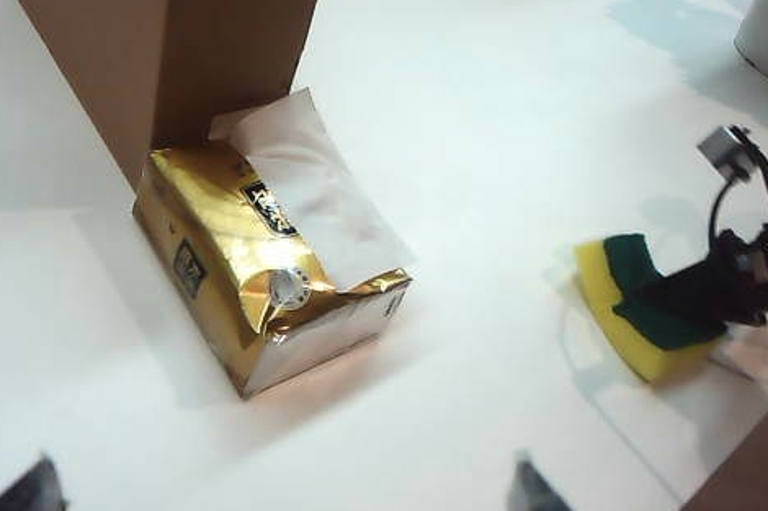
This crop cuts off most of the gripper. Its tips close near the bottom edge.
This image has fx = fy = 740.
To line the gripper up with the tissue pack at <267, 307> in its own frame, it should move 3.7 cm to the left and 14.8 cm down.
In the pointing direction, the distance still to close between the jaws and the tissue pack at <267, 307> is 22.7 cm.
